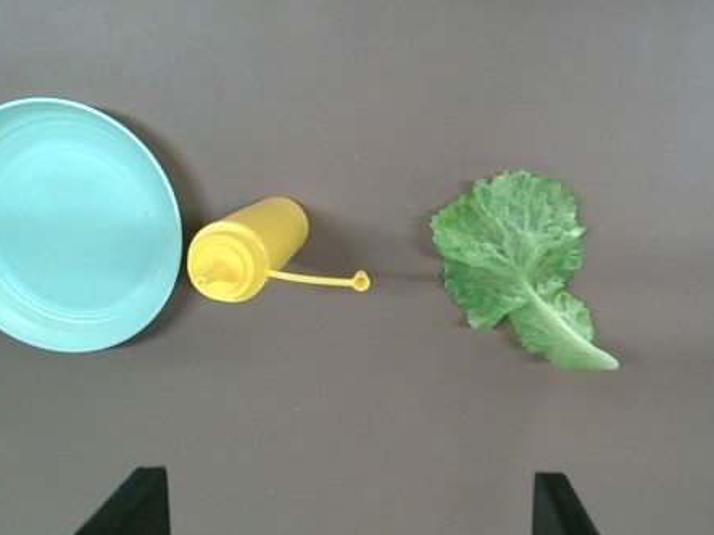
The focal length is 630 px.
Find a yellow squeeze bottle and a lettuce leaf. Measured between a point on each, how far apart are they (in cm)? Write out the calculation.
Yellow squeeze bottle: pixel (244, 248), depth ≈ 34.9 cm
Lettuce leaf: pixel (510, 236), depth ≈ 46.9 cm
Offset in the image plane ≈ 17.1 cm
Depth offset = 46.9 - 34.9 = 12.0 cm
Straight-line distance = sqrt(offset in the image plane^2 + depth offset^2) = sqrt(17.1^2 + 12.0^2) = 20.9 cm
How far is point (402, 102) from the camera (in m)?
0.469
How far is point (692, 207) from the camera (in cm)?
47.4
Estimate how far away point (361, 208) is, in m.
0.488
